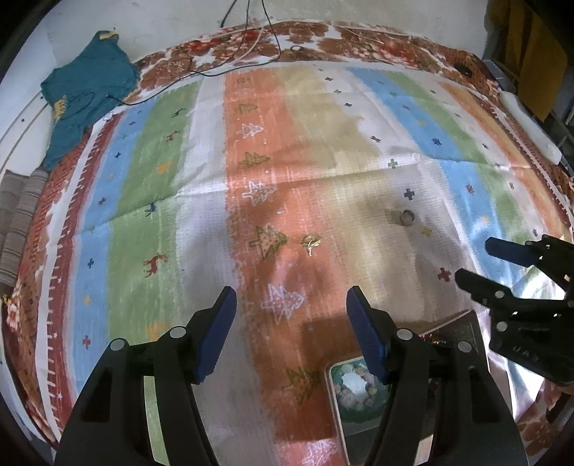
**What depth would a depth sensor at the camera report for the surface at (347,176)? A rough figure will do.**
27 cm

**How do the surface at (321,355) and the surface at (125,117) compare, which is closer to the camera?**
The surface at (321,355)

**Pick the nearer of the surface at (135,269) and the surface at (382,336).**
The surface at (382,336)

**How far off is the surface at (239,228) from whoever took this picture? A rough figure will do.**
24 cm

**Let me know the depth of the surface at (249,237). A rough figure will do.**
23 cm

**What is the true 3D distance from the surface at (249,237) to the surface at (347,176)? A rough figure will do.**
15 cm

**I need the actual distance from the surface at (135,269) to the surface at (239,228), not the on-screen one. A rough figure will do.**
14 cm

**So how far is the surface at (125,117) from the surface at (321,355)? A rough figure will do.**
64 cm

